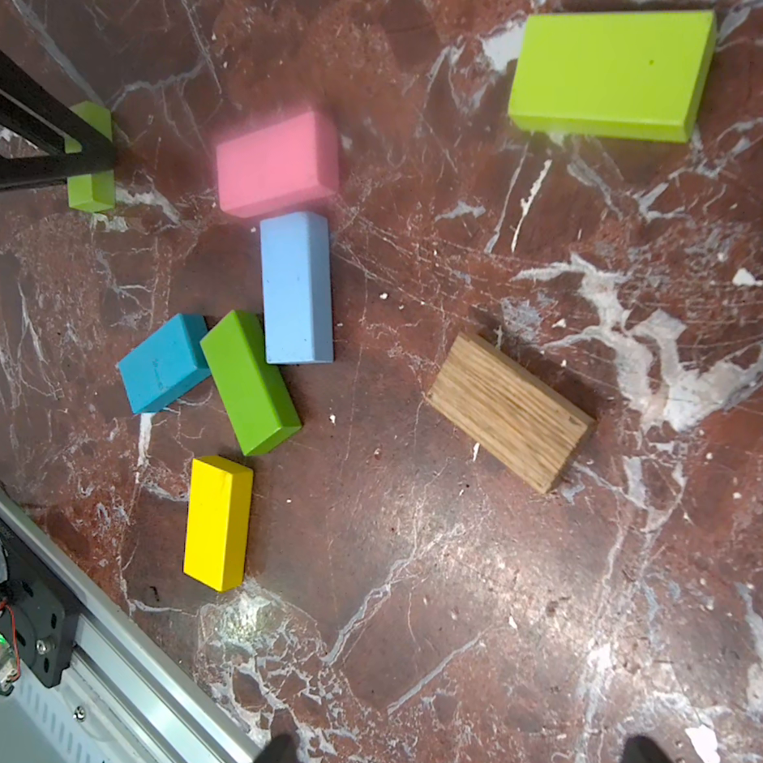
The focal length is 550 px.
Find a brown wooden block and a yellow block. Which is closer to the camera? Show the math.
Brown wooden block: pixel (510, 409), depth ≈ 20.1 cm
Yellow block: pixel (219, 523), depth ≈ 27.9 cm
Comparison: 20.1 < 27.9
Closer: brown wooden block
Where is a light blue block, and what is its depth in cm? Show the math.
Location: (294, 289)
Edges: (263, 289), (330, 286)
Apparent span = √((330 - 263)² + (289 - 286)²) = 67 px
Real span ≈ 3.2 cm
Distance = focal length × real span / apparent span = 550 × 3.2 / 67 = 26.3 cm
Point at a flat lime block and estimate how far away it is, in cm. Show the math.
Location: (612, 74)
Edges: (517, 62), (707, 77)
Apparent span = √((707 - 517)² + (77 - 62)²) = 191 px
Real span ≈ 6.2 cm
Distance = focal length × real span / apparent span = 550 × 6.2 / 191 = 17.9 cm
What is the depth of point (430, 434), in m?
0.235
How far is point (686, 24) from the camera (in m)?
0.164
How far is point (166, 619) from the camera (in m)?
0.330
